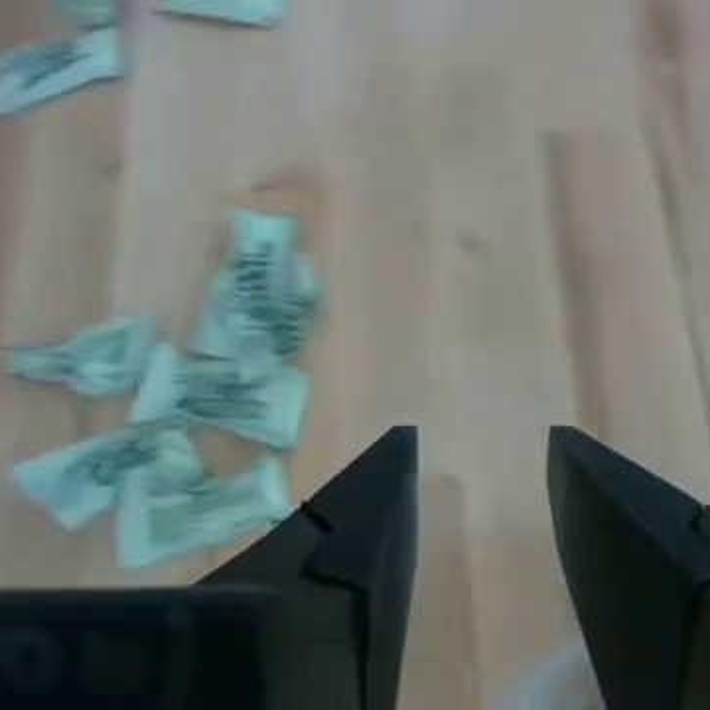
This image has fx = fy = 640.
[request] check: width of the green-white packet @ (188, 509) < 3 inches?
[reply] Yes.
[request] Could you tell me how long the green-white packet @ (188, 509) is in the real world (inches)? Tell me briefly.
[reply] About 2.3 inches.
[request] In this picture, how far from the camera is the green-white packet @ (188, 509) (inches)? Tell me briefly.
[reply] 8.7 inches, roughly.
